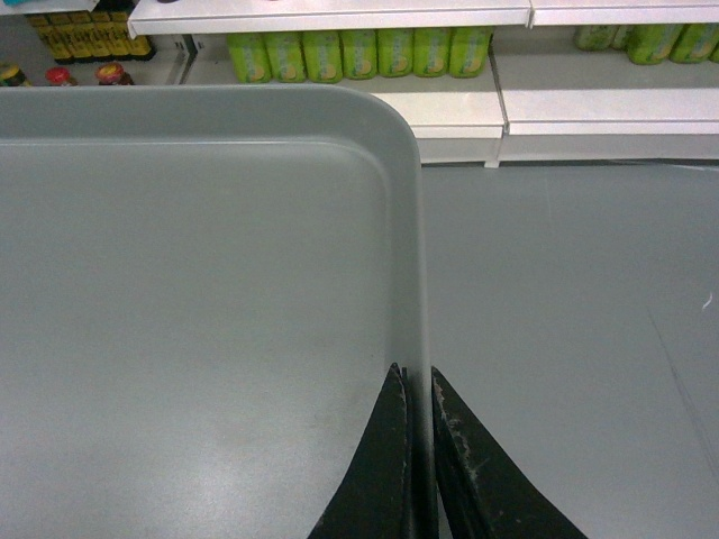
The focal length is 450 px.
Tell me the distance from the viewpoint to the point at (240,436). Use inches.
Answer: Close to 3.9 inches.
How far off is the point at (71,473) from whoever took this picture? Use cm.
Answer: Close to 9.6 centimetres.
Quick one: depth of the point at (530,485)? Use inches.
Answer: 2.6 inches from the camera.
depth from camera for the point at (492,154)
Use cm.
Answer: It's 122.9 centimetres away.
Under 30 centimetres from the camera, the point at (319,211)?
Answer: yes
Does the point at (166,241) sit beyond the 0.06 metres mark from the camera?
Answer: yes
